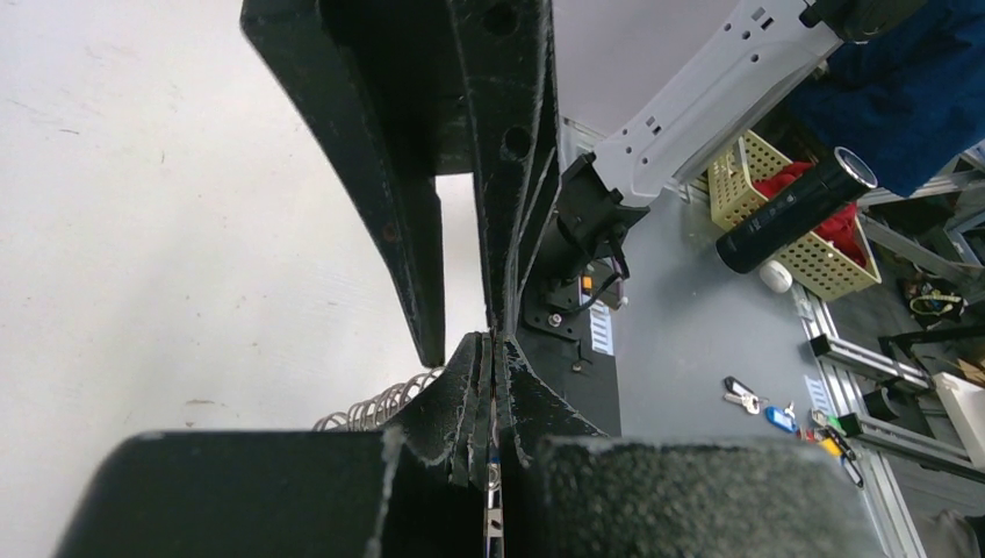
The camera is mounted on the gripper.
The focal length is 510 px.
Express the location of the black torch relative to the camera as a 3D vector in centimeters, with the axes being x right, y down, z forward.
(42.5, -12.4, 63.8)
